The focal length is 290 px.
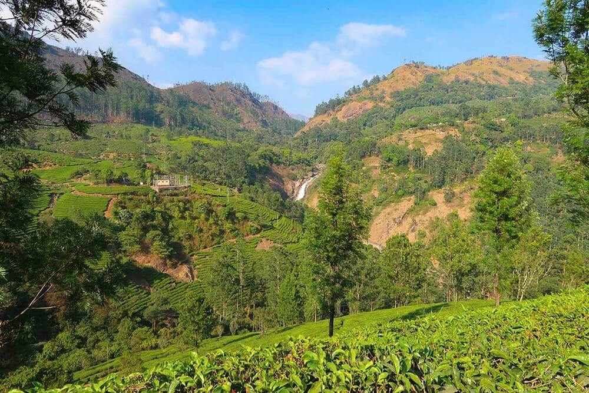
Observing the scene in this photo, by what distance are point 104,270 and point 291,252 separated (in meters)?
59.6

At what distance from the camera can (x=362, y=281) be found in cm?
4431

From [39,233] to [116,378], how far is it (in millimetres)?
4800

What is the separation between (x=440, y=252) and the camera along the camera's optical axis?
30.6 m

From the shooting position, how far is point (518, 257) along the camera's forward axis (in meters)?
22.7

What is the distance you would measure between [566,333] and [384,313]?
25.0 metres

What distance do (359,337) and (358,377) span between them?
2.00m

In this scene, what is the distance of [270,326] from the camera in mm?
41625

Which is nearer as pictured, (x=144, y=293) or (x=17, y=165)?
(x=17, y=165)

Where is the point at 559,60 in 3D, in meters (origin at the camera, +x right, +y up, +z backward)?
(8.76, 4.47, -9.67)

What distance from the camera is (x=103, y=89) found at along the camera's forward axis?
5617 millimetres

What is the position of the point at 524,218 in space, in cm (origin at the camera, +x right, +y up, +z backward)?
(1130, -107, -1439)

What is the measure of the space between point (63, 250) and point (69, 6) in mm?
4481

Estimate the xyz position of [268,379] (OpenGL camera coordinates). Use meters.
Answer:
(-0.22, -1.52, -2.44)

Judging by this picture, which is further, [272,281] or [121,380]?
[272,281]

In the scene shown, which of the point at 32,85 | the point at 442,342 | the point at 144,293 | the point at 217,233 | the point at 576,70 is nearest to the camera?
the point at 442,342

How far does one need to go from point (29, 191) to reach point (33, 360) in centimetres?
3173

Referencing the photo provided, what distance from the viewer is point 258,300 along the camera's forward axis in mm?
51375

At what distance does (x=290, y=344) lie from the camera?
3.15 m

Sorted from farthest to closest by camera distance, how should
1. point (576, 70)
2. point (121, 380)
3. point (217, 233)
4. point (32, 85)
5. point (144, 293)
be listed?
point (217, 233), point (144, 293), point (576, 70), point (32, 85), point (121, 380)

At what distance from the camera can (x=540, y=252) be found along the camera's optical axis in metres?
24.9

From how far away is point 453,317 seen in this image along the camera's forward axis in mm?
5953
